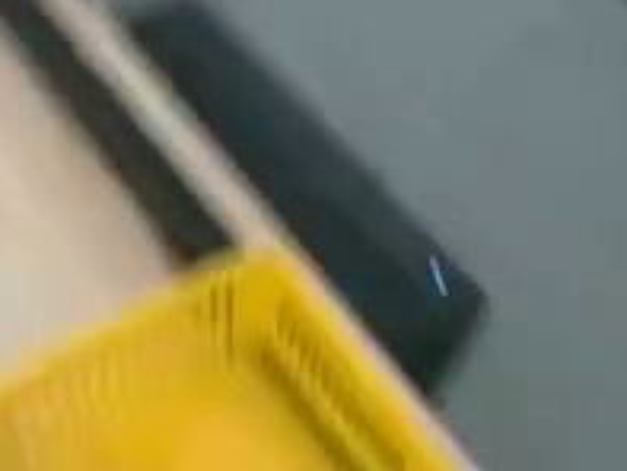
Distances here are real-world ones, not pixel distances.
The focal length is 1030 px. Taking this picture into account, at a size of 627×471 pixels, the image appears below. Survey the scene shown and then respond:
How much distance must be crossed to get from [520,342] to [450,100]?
461 mm

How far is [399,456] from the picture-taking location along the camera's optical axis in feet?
1.139

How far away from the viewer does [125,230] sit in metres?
0.440

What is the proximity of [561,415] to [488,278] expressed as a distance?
234 millimetres

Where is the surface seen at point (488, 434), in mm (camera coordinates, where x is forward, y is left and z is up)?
(1374, -238, -270)

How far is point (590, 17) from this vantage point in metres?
1.898

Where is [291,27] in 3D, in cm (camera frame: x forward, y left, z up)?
(177.3, 3.6, 34.5)

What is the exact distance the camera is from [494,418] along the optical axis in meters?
1.389

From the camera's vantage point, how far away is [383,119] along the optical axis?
5.507ft

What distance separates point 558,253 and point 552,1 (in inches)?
22.30

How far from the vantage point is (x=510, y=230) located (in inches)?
62.31

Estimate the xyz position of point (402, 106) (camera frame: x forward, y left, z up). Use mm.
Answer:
(1703, -146, 205)

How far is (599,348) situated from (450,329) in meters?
0.683

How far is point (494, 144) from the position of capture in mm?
1681

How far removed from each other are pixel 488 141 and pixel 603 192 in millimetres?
200

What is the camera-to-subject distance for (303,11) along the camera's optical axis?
179.9 cm

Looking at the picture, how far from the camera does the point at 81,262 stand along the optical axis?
1.403ft
